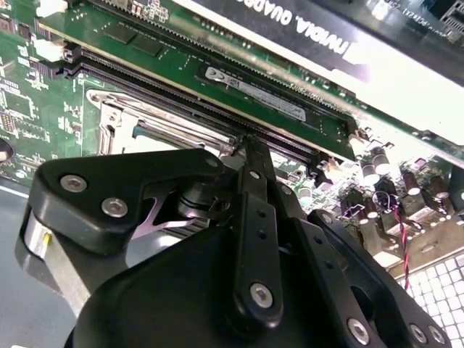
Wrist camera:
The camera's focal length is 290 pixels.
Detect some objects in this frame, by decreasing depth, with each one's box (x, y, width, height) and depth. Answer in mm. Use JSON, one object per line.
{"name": "cylindrical capacitor", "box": [357, 209, 12, 16], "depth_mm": 186}
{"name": "cylindrical capacitor", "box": [298, 187, 14, 20], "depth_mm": 185}
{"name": "cylindrical capacitor", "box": [364, 197, 14, 22], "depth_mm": 180}
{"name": "cylindrical capacitor", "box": [361, 162, 19, 24], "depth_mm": 162}
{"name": "cylindrical capacitor", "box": [430, 176, 20, 23], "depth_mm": 161}
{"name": "cylindrical capacitor", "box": [402, 172, 18, 24], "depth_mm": 160}
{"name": "white metal mesh grille", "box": [407, 254, 57, 94], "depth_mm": 156}
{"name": "cylindrical capacitor", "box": [371, 147, 20, 28], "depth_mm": 156}
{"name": "black memory slot", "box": [79, 50, 239, 113], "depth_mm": 148}
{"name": "green motherboard", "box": [0, 0, 464, 215], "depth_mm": 129}
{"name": "green RAM module", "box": [40, 4, 315, 157], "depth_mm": 118}

